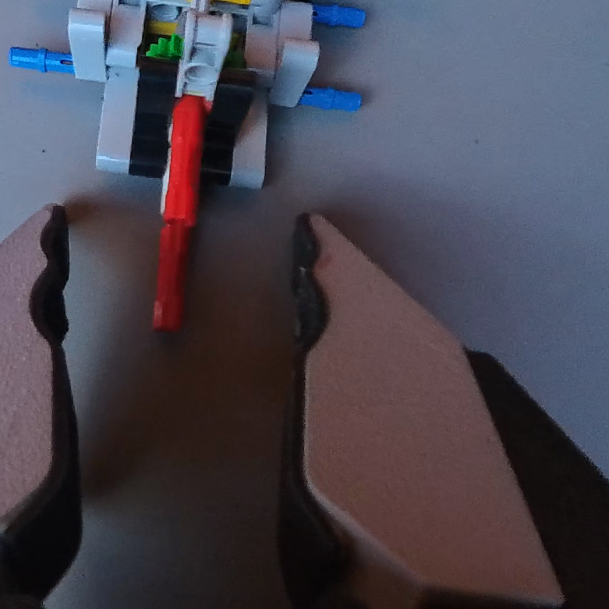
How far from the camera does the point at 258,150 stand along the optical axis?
0.15 meters

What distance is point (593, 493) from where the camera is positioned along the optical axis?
81 mm

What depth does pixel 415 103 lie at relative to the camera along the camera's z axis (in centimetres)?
17.3

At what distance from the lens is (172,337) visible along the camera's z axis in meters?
0.14

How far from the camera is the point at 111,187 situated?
0.15m

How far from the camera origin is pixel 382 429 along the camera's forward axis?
8.4 cm

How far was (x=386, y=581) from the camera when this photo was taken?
6.9cm

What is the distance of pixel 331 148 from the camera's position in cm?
16.5
